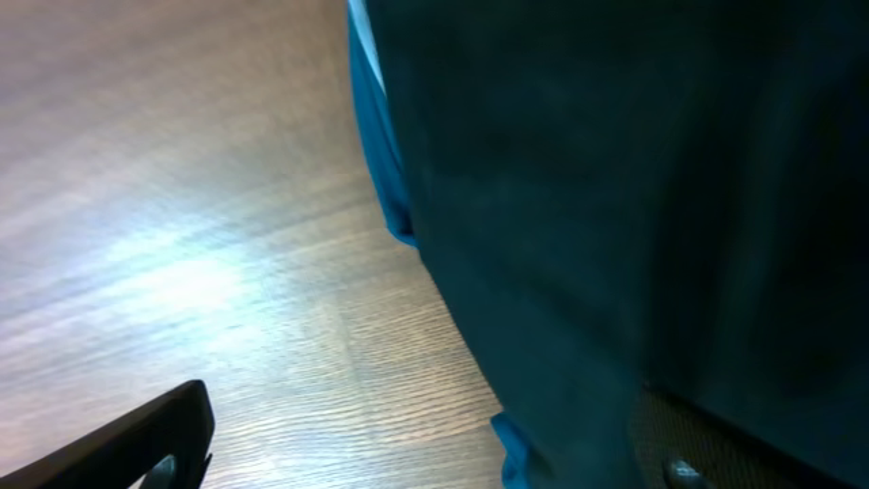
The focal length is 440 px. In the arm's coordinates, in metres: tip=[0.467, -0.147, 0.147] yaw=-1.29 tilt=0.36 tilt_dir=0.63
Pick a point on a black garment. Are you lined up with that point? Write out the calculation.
Black garment: pixel (632, 133)
Where the gripper would land: (457, 311)
Error right in the picture ~ 0.058 m
Error up in the picture ~ 0.067 m
Picture right, in the arm's axes = (cos(yaw), sin(yaw)) = (cos(-1.29), sin(-1.29)) = (0.277, -0.961)
Picture up, in the arm's axes = (-sin(yaw), cos(yaw)) = (0.961, 0.277)
Move = error right * picture right + error up * picture up = 0.058 * (0.277, -0.961) + 0.067 * (0.961, 0.277) = (0.080, -0.037) m
New position = tip + move = (0.467, -0.147) + (0.080, -0.037) = (0.547, -0.184) m
Length of the move = sqrt(0.080**2 + (-0.037)**2) = 0.088 m
Lined up (within 0.02 m)? 0.088 >= 0.02, so no
